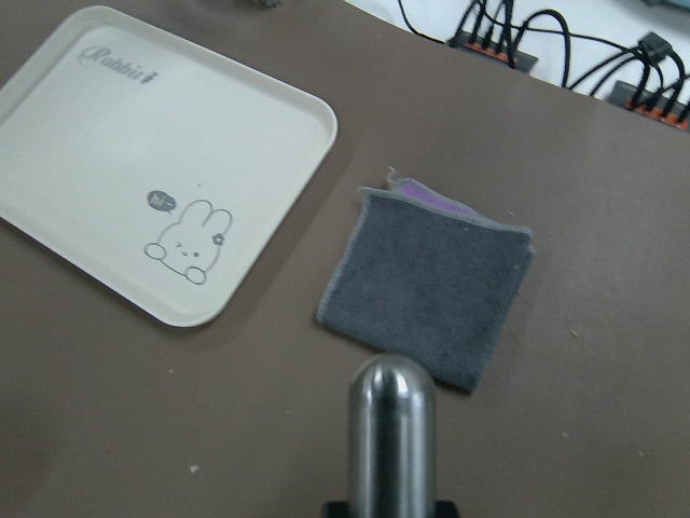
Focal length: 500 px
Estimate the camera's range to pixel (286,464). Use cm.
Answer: About 33.1 cm.
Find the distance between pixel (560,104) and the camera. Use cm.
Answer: About 40.9 cm.
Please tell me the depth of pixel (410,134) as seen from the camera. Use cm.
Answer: About 41.4 cm.
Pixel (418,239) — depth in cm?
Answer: About 36.9 cm.
